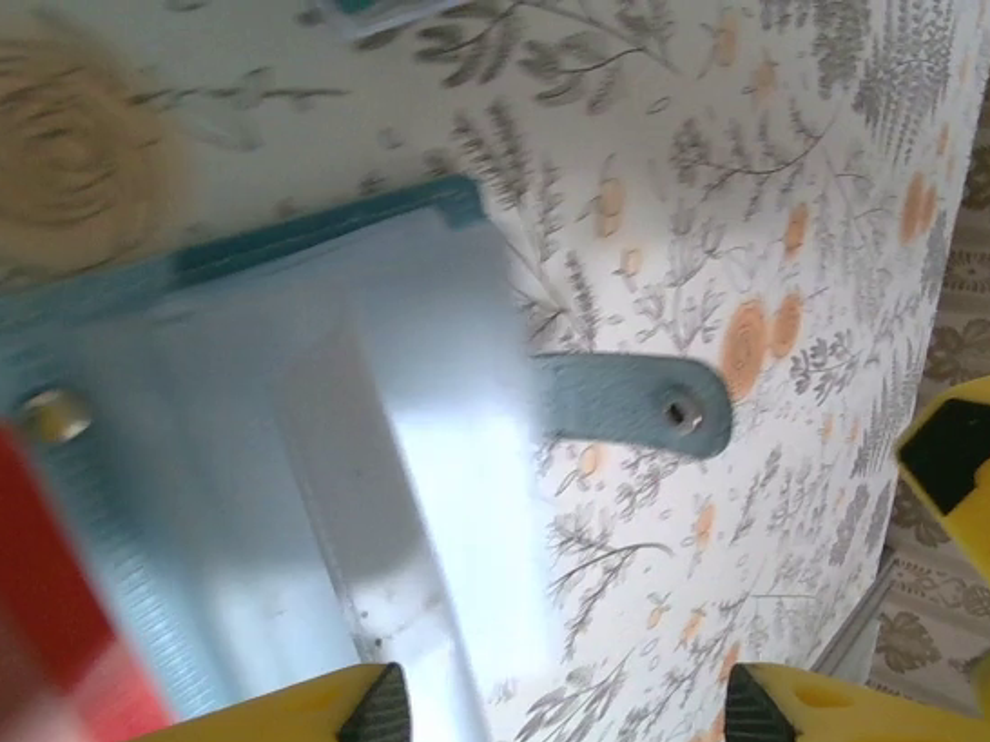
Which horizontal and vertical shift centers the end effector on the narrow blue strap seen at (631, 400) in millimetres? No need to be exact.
right: 14 mm, up: 13 mm

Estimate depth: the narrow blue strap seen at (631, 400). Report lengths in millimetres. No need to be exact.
150 mm

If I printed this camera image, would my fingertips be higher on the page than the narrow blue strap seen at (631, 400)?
no

